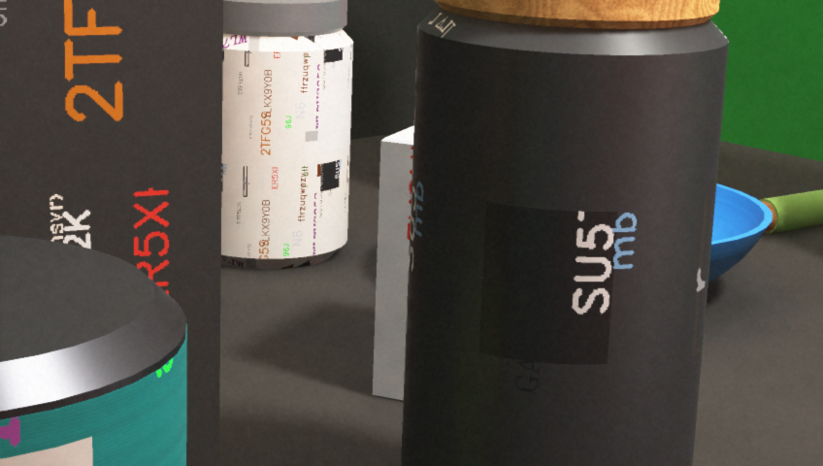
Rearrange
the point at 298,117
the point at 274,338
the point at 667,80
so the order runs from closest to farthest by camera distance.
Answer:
the point at 667,80, the point at 274,338, the point at 298,117

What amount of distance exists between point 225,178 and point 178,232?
0.261 metres

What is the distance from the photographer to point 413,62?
1.011 m

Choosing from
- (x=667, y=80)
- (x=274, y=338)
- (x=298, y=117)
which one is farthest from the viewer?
(x=298, y=117)

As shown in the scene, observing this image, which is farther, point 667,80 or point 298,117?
point 298,117

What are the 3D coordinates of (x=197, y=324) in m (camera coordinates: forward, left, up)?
(0.398, 0.051, -0.022)

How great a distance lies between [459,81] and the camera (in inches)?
14.58

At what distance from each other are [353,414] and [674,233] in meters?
0.165

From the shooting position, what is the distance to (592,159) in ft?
1.190

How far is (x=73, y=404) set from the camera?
0.182 m

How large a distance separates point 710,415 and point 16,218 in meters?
0.242

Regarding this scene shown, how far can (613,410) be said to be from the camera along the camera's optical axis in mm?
379

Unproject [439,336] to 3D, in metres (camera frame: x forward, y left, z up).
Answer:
(0.388, -0.006, -0.024)

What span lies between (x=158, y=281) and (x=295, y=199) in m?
0.262

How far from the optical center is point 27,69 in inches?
14.40

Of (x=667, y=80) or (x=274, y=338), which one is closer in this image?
(x=667, y=80)

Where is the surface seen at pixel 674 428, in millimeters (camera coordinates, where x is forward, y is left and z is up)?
(392, -62, -46)

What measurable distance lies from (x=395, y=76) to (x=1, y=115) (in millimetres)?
646

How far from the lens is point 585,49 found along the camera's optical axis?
1.172ft

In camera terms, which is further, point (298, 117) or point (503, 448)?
point (298, 117)

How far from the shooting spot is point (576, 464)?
0.381 metres

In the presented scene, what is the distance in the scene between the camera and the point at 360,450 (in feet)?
1.578

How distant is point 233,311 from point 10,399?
0.429 meters
